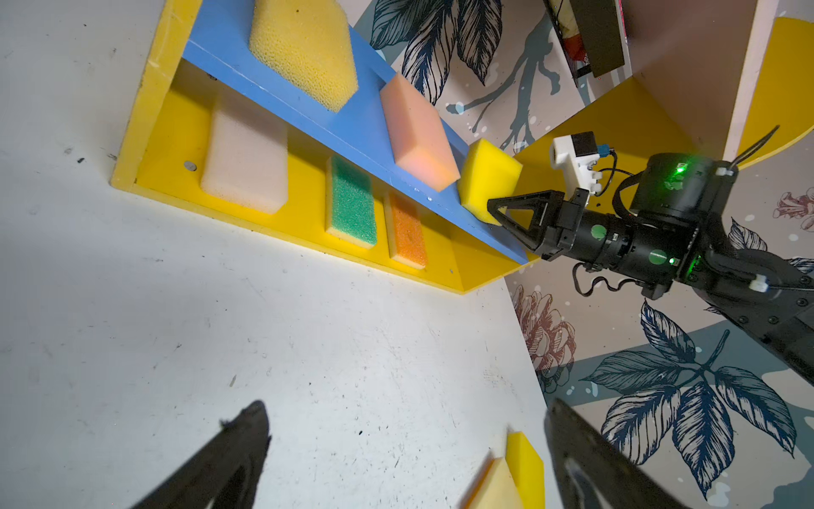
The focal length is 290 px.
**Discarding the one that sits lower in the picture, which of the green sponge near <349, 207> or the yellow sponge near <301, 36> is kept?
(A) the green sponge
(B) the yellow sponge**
B

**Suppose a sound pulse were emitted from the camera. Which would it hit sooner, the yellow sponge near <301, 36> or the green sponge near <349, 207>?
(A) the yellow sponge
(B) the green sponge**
A

